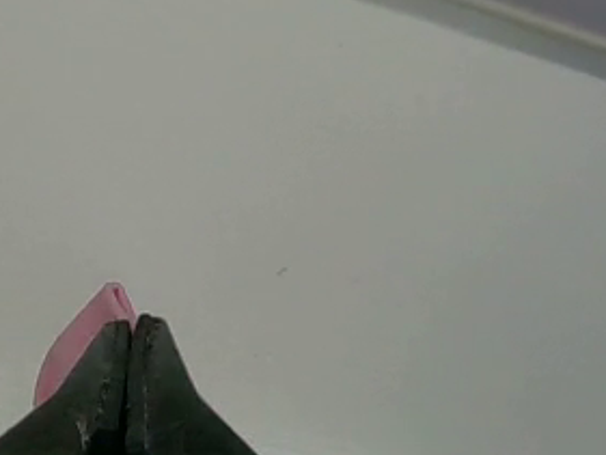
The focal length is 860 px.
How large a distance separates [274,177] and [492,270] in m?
0.14

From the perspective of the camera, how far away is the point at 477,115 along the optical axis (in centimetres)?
56.1

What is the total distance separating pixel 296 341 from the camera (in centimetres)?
48.3

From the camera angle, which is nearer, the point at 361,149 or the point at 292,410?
the point at 292,410

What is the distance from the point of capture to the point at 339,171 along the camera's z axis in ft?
1.71

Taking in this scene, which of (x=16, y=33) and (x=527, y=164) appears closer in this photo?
(x=16, y=33)

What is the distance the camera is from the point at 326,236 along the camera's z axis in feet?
1.66

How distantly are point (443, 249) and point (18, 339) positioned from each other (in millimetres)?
253

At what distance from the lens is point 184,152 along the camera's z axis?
49.7 cm

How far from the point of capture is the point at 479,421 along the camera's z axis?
50.0 cm

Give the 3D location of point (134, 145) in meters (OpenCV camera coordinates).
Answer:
(-0.098, -0.048, 0.489)

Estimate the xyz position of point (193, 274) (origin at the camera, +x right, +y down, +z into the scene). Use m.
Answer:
(-0.062, 0.027, 0.477)

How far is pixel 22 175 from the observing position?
18.30 inches

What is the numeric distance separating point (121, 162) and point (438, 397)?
0.734ft

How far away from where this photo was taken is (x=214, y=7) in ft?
1.74

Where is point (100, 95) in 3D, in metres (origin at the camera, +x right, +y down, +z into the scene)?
(-0.120, -0.078, 0.492)

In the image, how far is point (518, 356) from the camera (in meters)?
0.52

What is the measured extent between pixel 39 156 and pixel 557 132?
326 mm

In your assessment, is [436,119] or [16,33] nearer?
[16,33]

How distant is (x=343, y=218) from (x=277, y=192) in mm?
42

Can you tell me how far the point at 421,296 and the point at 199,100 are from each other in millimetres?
174
